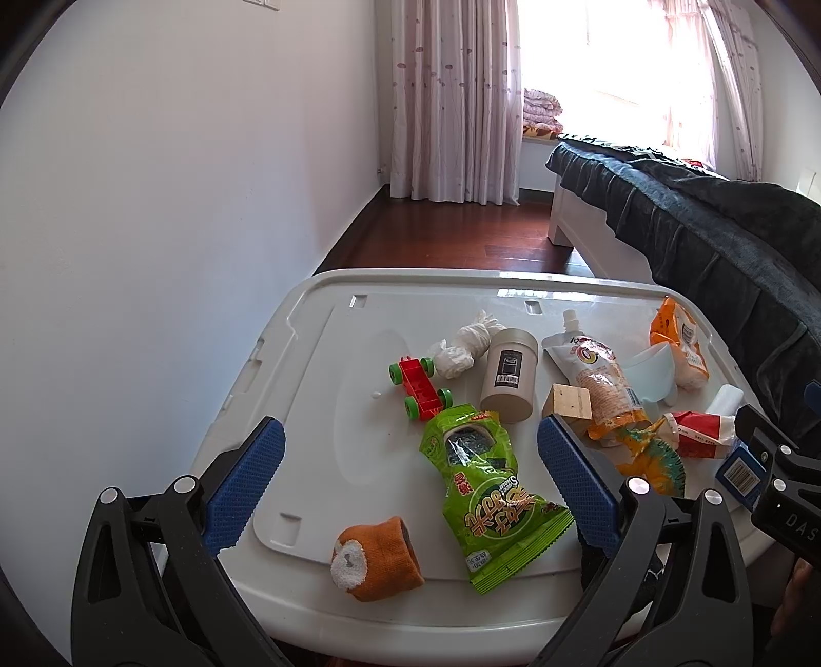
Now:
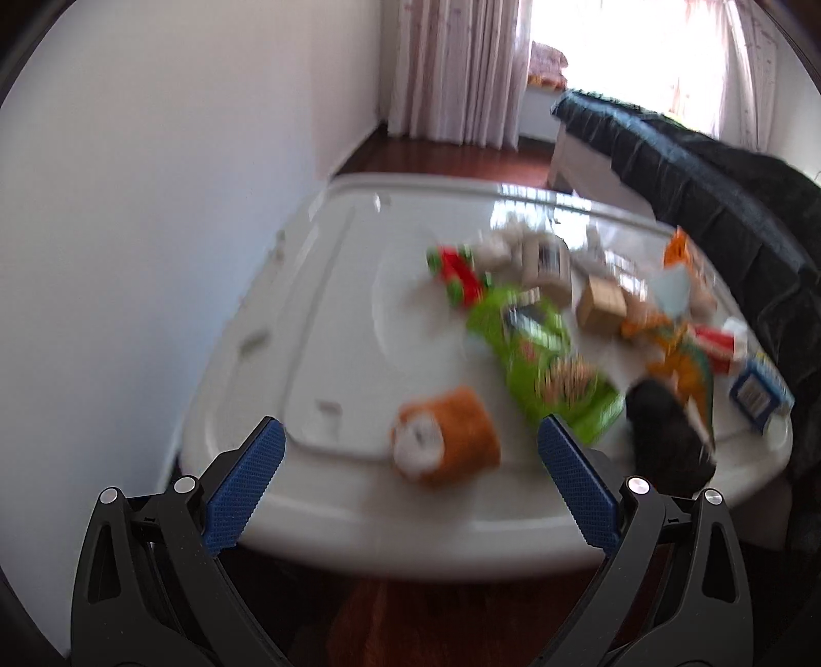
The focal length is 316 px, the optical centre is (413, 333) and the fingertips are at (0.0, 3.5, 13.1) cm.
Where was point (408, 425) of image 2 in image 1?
[342, 548]
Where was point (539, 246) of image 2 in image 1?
[501, 353]
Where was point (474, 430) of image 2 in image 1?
[393, 561]
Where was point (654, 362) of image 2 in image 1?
[622, 463]
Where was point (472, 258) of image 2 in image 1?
[434, 367]
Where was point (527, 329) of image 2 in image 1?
[469, 456]
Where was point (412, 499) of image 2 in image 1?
[351, 602]
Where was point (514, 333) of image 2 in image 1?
[455, 461]
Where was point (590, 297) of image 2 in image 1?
[552, 406]
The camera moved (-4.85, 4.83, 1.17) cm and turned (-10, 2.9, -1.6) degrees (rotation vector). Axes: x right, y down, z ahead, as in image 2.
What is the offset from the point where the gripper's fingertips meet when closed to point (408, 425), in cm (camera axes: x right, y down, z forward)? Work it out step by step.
Same point in image 1: (342, 548)
Lens distortion: too large to triangulate
Depth ≈ 14.7 cm
Right of the camera = (x - centre x) * depth / focal length = (408 - 413) * 14.7 / 316 = -0.2 cm
Down from the camera = (y - centre y) * depth / focal length = (425 - 333) * 14.7 / 316 = 4.3 cm
From the fingertips = (right, down, depth) - fingertips = (-0.2, 4.3, 14.7) - (0.0, 3.5, 13.1) = (-0.2, 0.8, 1.6) cm
Between the fingers? maybe
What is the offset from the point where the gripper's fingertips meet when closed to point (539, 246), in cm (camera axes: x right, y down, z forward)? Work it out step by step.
Same point in image 1: (501, 353)
Lens distortion: too large to triangulate
Depth ≈ 25.7 cm
Right of the camera ≈ 11.1 cm
Down from the camera ≈ -7.7 cm
From the fingertips = (right, down, depth) - fingertips = (11.1, -7.7, 25.7) - (0.0, 3.5, 13.1) = (11.1, -11.2, 12.6) cm
Between the fingers? no
